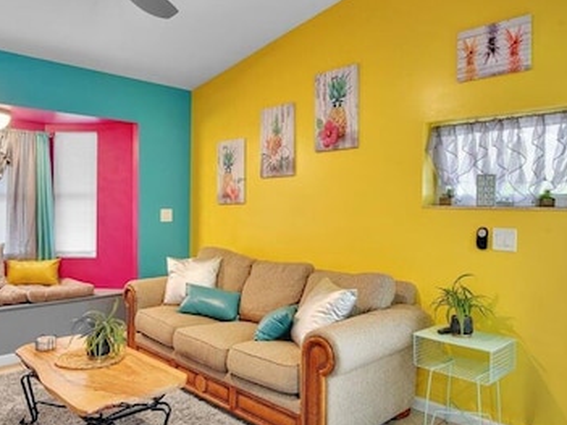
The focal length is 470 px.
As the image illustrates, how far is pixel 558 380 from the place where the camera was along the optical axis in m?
2.62

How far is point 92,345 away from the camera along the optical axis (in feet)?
8.69

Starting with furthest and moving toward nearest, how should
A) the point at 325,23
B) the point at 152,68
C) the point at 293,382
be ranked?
1. the point at 152,68
2. the point at 325,23
3. the point at 293,382

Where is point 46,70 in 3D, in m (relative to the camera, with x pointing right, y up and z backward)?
(-2.04, 1.22, -3.99)

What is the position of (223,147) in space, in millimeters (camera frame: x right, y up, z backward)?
(-597, 641, -4647)

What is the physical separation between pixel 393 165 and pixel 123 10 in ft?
7.46

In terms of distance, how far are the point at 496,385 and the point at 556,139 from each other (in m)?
1.47

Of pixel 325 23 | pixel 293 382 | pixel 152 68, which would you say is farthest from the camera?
pixel 152 68

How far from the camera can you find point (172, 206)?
4915 mm

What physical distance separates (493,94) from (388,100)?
72cm

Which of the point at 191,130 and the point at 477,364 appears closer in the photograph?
the point at 477,364

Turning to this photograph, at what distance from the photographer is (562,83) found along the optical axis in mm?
2599

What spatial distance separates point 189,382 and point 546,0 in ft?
10.8

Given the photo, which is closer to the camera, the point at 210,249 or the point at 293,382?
the point at 293,382

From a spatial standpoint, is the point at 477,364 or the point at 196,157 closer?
the point at 477,364

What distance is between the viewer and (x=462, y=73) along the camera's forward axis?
9.74ft

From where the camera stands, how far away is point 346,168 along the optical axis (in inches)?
141

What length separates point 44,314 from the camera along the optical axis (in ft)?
13.6

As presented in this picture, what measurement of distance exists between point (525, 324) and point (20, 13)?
389 centimetres

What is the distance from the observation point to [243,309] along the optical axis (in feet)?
12.3

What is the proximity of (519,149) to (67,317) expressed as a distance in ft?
12.8

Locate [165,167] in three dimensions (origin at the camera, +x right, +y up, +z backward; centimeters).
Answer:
(-123, 47, -486)

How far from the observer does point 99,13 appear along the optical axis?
3.44 meters
